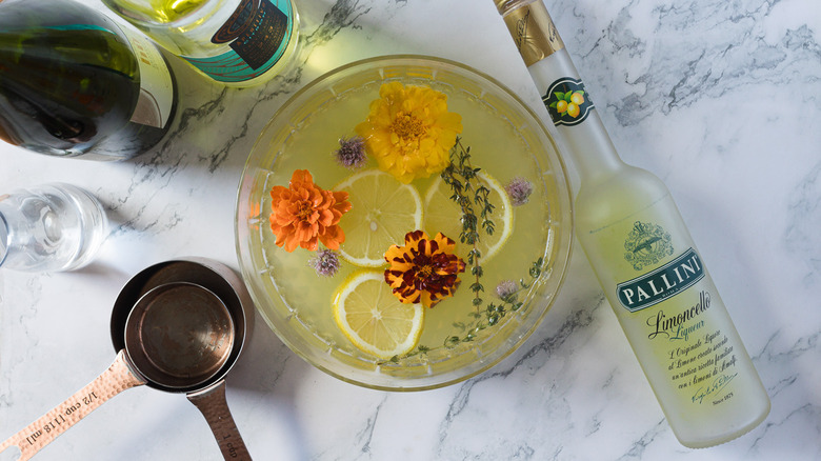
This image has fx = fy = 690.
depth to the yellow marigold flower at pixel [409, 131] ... 0.434 m
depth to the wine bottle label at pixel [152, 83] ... 0.432 m
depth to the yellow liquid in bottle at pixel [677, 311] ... 0.417 m
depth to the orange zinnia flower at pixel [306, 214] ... 0.424 m
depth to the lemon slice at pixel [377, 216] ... 0.460 m
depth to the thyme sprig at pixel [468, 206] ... 0.453 m
